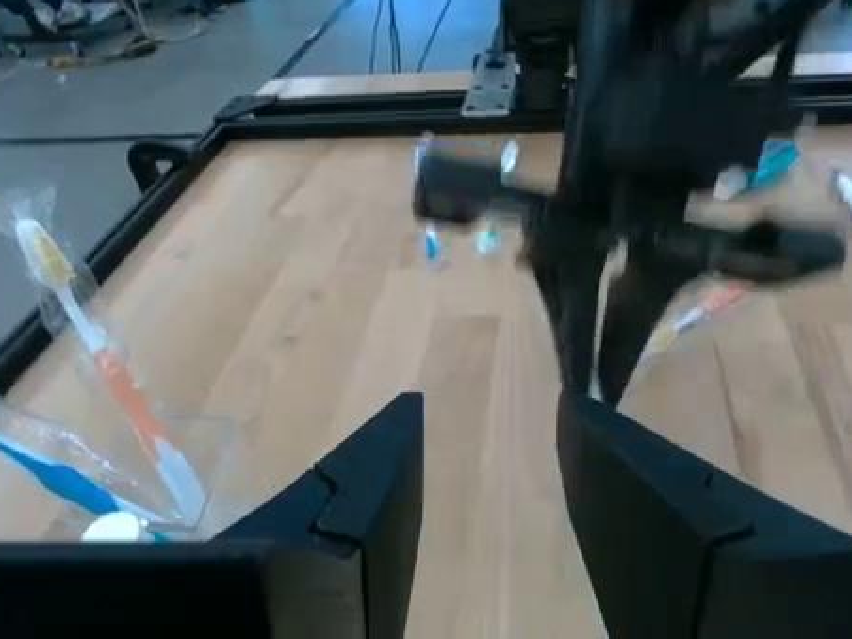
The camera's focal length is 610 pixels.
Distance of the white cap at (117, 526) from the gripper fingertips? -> 19.0 cm
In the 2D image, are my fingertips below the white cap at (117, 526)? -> no
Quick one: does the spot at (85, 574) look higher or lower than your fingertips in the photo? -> lower
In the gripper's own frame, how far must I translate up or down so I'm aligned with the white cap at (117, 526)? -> 10.3 cm down
